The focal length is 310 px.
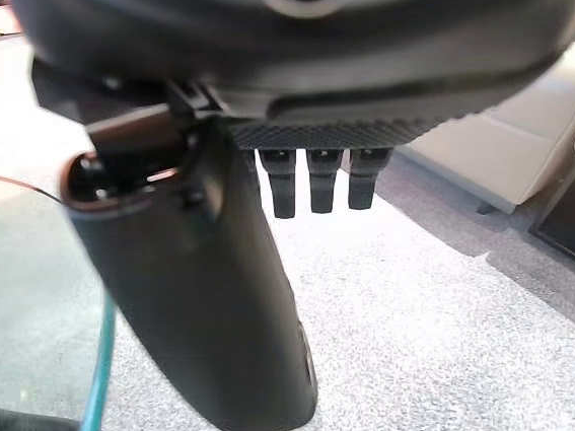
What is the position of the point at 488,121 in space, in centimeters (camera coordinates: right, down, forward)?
(39.0, -18.3, 59.8)

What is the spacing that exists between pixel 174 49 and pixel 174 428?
1.684 feet

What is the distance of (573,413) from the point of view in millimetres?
403

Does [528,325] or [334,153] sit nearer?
[334,153]

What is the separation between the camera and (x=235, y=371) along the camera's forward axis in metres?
0.080

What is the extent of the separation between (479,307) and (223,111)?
2.088ft

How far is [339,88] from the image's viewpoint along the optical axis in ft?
0.176

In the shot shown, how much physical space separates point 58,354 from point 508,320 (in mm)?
772

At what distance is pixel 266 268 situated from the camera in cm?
7.8

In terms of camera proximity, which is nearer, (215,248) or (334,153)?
(215,248)

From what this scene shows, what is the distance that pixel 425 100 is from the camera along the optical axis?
0.055 meters

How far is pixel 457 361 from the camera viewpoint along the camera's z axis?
1.550 feet

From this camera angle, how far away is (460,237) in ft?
2.263

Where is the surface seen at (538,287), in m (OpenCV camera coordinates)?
(0.485, 0.139, 0.574)

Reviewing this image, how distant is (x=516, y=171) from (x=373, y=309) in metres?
0.386

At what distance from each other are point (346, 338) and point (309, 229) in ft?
0.928

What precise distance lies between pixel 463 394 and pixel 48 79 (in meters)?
0.565

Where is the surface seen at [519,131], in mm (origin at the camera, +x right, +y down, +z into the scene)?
(423, -154, 559)

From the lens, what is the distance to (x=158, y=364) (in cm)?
7.8

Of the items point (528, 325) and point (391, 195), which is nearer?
point (528, 325)

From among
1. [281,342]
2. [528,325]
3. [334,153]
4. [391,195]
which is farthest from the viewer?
[391,195]

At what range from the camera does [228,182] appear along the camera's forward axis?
0.065 metres

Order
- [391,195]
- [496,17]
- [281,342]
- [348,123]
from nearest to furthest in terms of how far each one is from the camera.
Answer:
[496,17]
[348,123]
[281,342]
[391,195]
